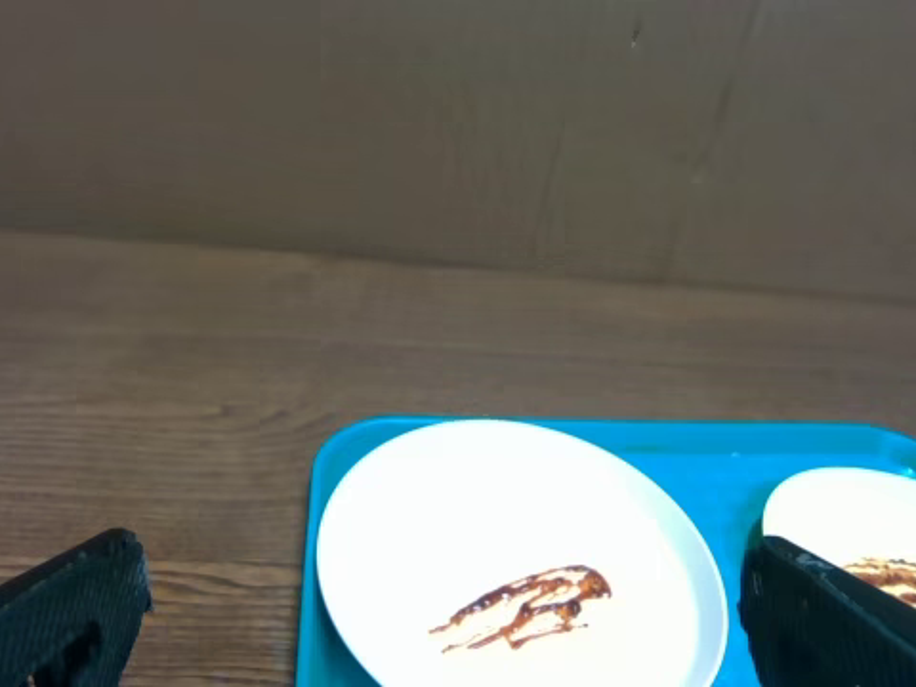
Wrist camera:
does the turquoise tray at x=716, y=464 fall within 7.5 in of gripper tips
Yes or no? no
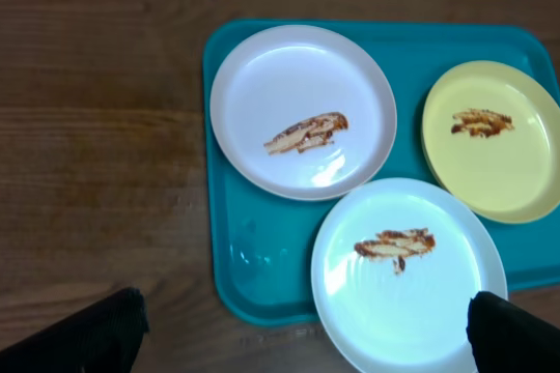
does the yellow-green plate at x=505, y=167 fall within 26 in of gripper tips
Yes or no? yes
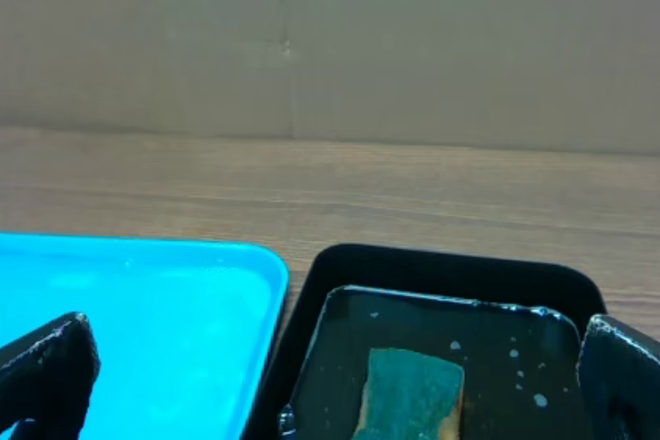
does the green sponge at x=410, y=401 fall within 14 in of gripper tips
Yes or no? yes
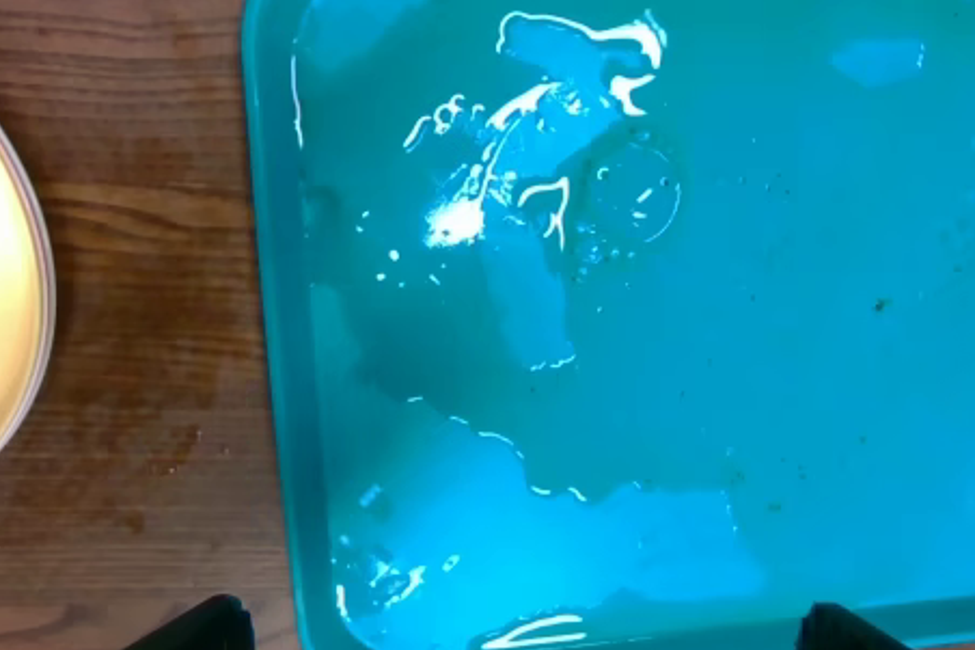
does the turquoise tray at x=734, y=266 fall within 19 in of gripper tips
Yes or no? yes
